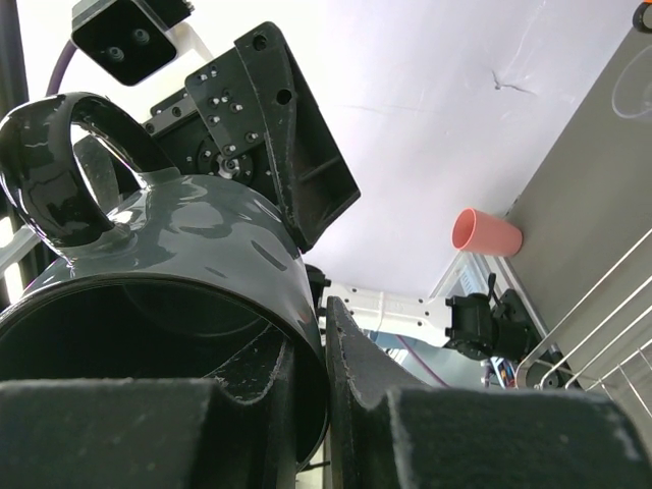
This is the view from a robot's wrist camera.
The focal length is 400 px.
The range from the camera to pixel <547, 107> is 28.6 inches.
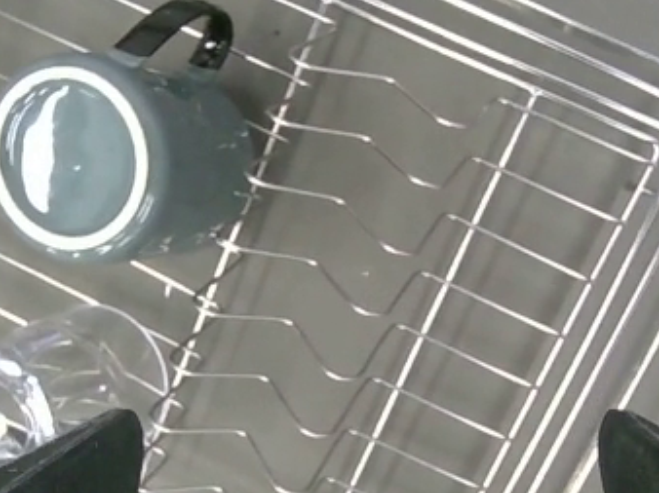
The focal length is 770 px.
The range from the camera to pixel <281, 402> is 16.4 inches.
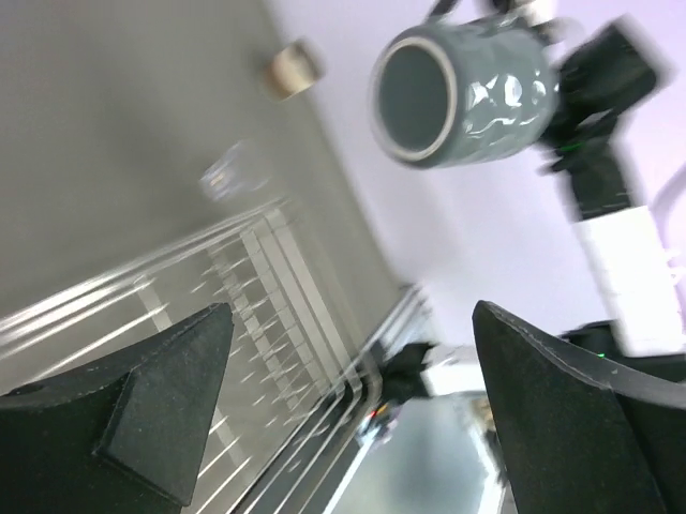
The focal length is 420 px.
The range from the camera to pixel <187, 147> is 22.5 inches.
